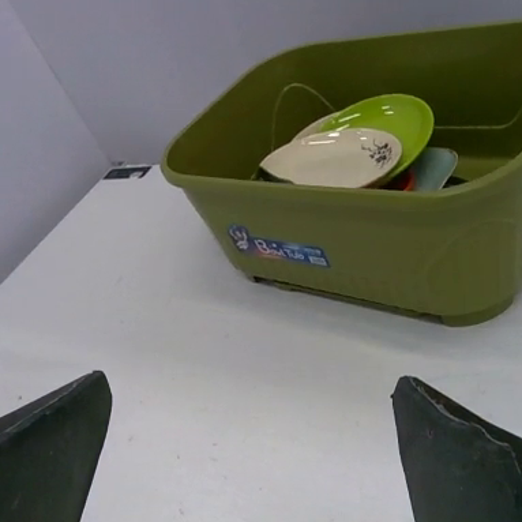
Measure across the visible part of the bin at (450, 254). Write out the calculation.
True size ~ 30.1 cm
Edge pixels: (336, 297), (396, 35)
Apparent size = sqrt((396 - 336)**2 + (297 - 35)**2) = 269 px
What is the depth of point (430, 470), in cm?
11.8
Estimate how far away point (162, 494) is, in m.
0.484
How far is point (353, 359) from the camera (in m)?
0.510
